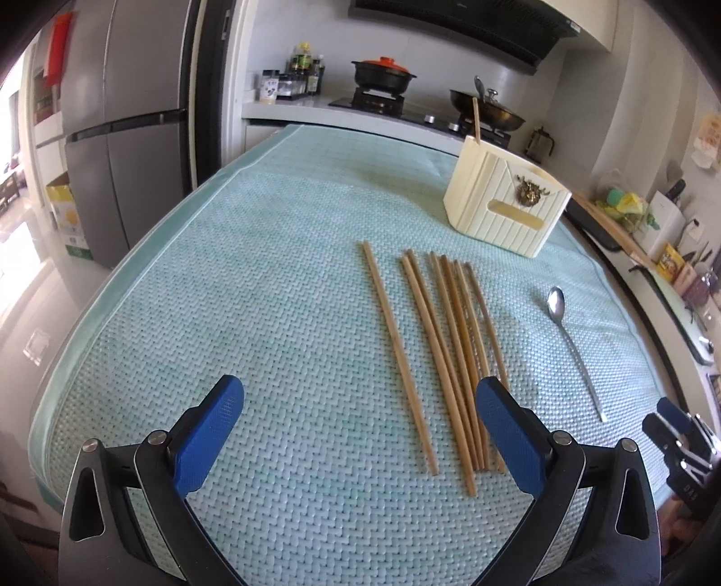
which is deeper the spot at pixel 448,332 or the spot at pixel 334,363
The spot at pixel 448,332 sits farther back.

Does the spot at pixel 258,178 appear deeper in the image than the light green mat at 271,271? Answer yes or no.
yes

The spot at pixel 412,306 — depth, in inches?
9.7 inches from the camera.

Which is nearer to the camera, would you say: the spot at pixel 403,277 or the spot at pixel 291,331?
The spot at pixel 291,331 sits closer.

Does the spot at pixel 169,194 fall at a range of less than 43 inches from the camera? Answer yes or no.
yes

